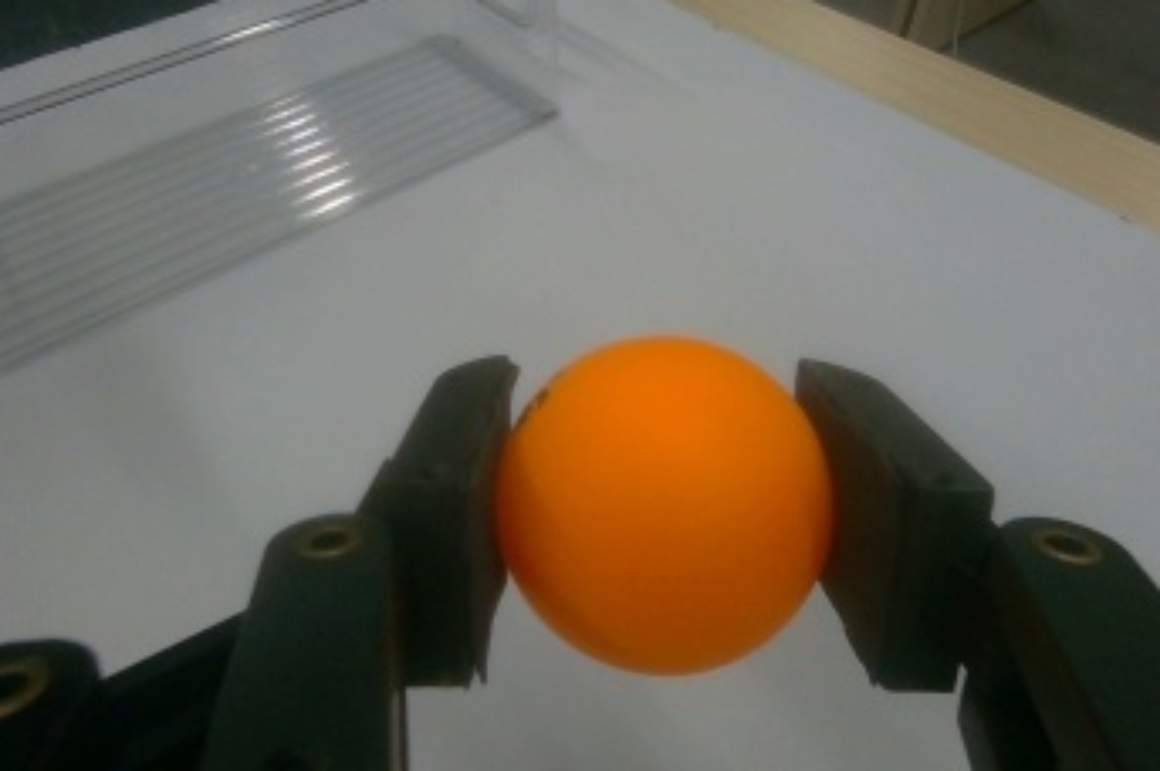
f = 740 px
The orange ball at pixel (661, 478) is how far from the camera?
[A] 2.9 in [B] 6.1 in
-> A
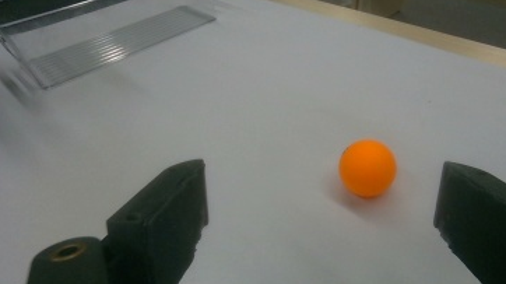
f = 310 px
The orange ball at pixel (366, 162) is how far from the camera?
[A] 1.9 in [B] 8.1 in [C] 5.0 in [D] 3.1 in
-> B
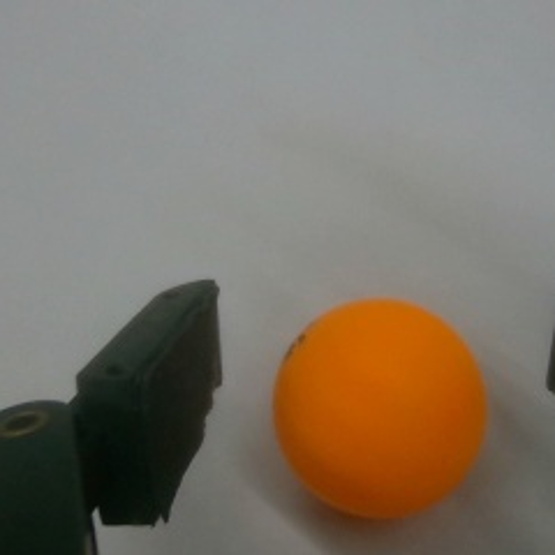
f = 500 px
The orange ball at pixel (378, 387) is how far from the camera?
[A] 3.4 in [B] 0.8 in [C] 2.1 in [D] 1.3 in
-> A
